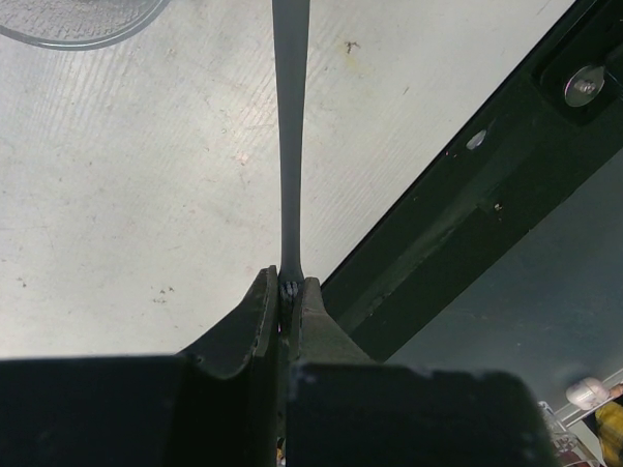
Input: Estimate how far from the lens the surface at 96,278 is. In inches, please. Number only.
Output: 12.4
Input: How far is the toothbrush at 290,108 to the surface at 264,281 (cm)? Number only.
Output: 5.5
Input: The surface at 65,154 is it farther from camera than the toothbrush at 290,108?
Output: Yep.
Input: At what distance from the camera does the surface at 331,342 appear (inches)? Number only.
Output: 3.3
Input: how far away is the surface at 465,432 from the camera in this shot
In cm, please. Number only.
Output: 3.0
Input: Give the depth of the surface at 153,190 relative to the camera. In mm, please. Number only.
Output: 282
